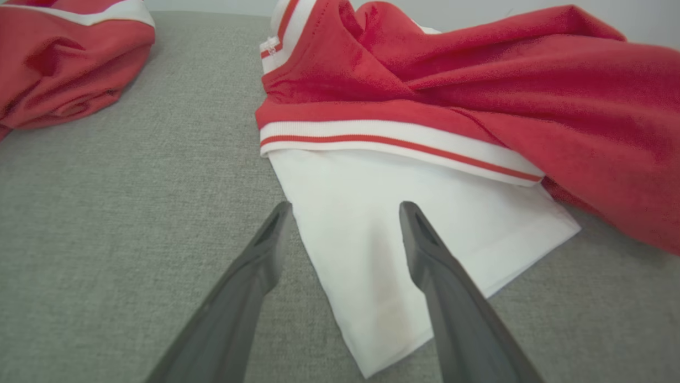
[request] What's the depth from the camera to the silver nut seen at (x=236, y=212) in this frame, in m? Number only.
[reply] not in frame
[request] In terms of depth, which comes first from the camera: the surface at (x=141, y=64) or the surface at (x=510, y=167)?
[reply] surface at (x=510, y=167)
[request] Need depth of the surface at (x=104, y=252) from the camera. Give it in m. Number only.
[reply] 0.116
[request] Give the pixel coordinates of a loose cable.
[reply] can't see any loose cable
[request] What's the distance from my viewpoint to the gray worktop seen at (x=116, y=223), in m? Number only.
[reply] 0.123
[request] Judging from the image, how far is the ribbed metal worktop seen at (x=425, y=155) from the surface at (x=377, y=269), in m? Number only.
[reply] not in frame
